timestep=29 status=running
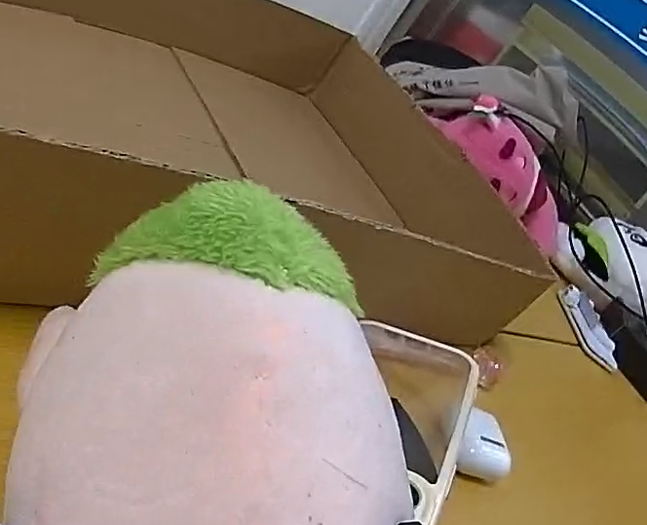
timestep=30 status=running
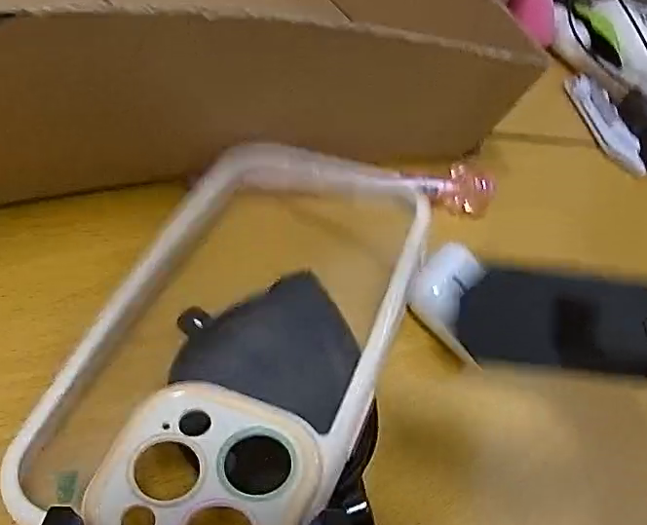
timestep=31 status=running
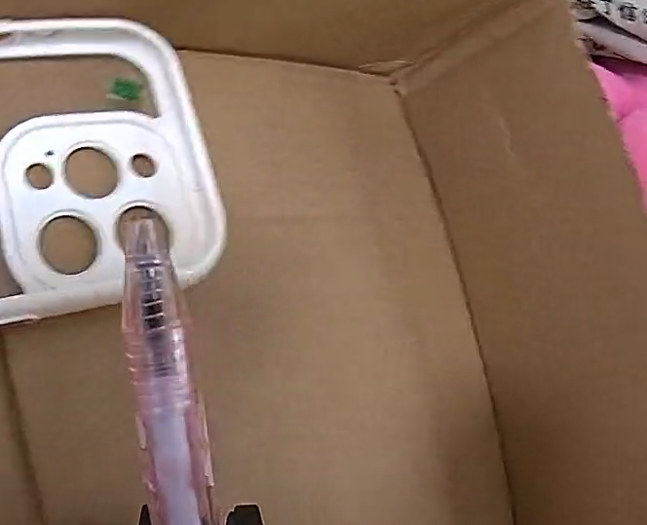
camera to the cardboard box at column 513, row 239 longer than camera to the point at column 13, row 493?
Yes
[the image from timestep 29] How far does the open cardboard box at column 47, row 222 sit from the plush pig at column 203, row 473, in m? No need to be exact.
0.12
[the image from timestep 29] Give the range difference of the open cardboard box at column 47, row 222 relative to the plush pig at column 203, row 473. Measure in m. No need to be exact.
0.09
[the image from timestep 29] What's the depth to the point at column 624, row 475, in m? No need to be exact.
0.45
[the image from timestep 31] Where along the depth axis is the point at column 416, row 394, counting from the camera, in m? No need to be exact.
0.19
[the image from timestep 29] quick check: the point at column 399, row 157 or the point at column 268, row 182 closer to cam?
point at column 268, row 182
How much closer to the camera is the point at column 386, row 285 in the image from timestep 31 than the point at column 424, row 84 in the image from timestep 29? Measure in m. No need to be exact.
0.58
